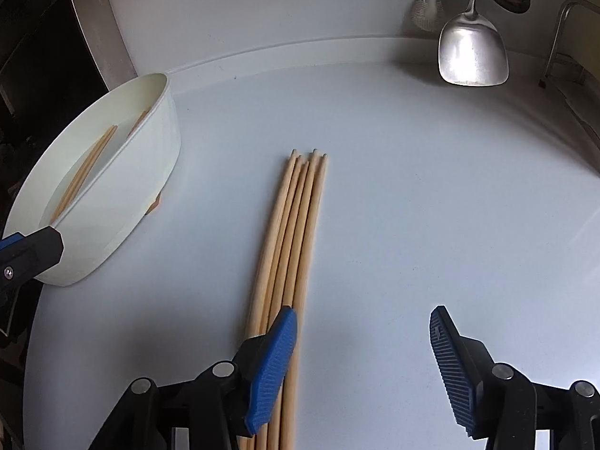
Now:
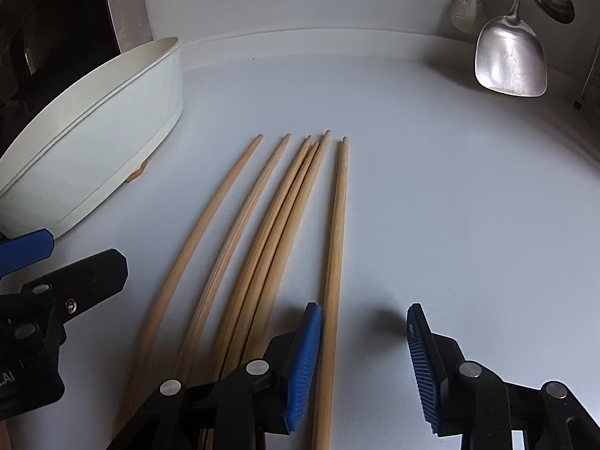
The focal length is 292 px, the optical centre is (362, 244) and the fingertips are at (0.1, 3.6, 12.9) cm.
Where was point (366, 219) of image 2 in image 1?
[354, 225]
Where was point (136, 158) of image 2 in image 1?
[152, 195]
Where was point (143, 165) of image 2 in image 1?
[158, 197]
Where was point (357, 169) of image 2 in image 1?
[337, 180]
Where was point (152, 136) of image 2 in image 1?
[162, 172]
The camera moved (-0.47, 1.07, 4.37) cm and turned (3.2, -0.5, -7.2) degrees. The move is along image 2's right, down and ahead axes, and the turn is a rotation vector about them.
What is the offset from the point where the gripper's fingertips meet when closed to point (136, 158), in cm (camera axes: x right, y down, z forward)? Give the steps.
Same point in image 1: (152, 195)
Lens distortion: too large to triangulate
Depth by eye ≈ 17.4 cm
Right of the camera ≈ -18.1 cm
Down from the camera ≈ -6.9 cm
Offset = (right, down, depth) - fingertips = (-18.1, -6.9, 17.4) - (0.1, 3.6, 12.9) = (-18.2, -10.5, 4.5) cm
Between the fingers? no
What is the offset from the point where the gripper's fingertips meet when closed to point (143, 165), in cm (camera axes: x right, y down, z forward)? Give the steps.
Same point in image 1: (158, 197)
Lens distortion: too large to triangulate
Depth by eye ≈ 19.2 cm
Right of the camera ≈ -18.8 cm
Down from the camera ≈ -6.8 cm
Offset = (right, down, depth) - fingertips = (-18.8, -6.8, 19.2) - (0.1, 3.6, 12.9) = (-18.9, -10.4, 6.3) cm
Between the fingers? no
